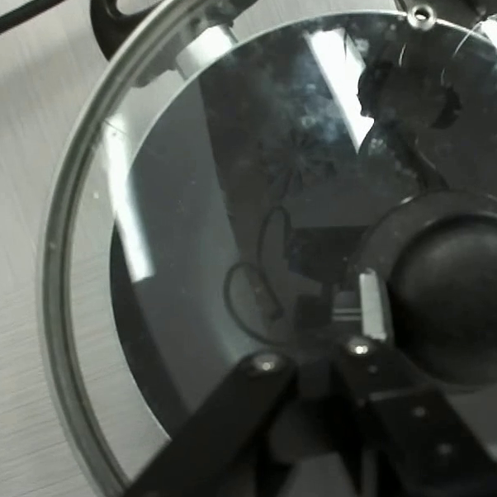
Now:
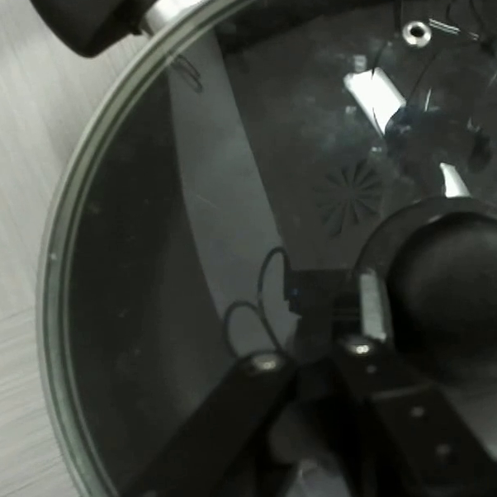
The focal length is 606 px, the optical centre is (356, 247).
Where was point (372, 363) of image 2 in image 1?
on the gripper
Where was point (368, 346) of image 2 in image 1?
on the gripper
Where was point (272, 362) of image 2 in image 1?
on the gripper
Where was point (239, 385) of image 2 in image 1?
on the gripper
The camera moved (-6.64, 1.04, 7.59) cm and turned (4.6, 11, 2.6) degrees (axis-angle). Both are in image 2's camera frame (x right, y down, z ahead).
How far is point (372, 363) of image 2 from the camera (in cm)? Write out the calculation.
Same point in image 1: it moves with the camera, so can't triangulate
Depth by eye ≈ 12.0 cm
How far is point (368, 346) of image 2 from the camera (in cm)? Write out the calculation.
Same point in image 1: it moves with the camera, so can't triangulate
Depth by eye ≈ 12.5 cm
